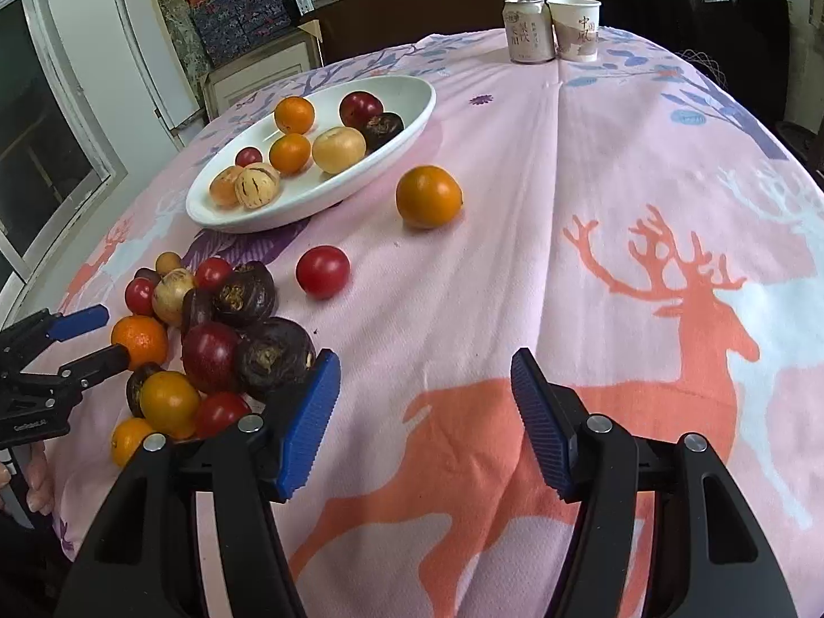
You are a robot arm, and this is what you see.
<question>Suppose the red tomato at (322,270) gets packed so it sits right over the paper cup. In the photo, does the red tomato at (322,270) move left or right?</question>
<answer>right</answer>
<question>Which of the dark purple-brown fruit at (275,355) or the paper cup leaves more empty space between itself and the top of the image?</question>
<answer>the dark purple-brown fruit</answer>
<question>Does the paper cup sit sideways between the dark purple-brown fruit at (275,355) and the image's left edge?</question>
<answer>no</answer>
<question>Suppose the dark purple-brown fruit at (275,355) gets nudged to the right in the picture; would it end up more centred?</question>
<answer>yes</answer>
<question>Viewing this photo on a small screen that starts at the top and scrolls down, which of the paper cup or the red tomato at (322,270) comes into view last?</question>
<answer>the red tomato</answer>
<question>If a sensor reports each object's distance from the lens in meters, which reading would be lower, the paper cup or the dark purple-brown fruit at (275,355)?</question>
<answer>the dark purple-brown fruit</answer>
